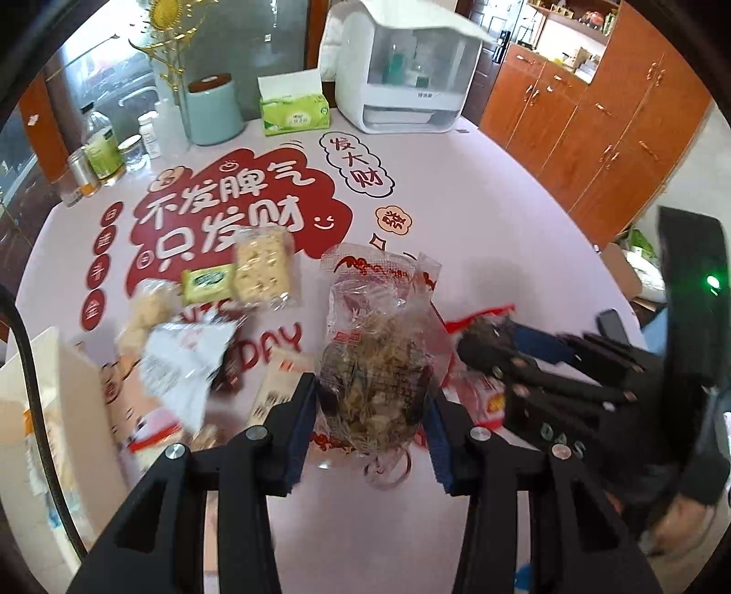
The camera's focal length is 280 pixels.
1. How far is the beige pack seen at (279,393) from where the picture was taken?
22.9 cm.
2. Distance to the teal canister seen at (215,110) exceeds distance to the small green packet seen at (208,283) by how much?
9.7 cm.
3. Please tell me the depth of the white wrapper seen at (183,361) as seen from the camera.
19.2 cm.
4. Camera distance of the green tissue box seen at (295,112)?
41.7 cm.
5. How far into the scene is the white appliance seen at (407,82), counting from the camera?
38.7 cm.
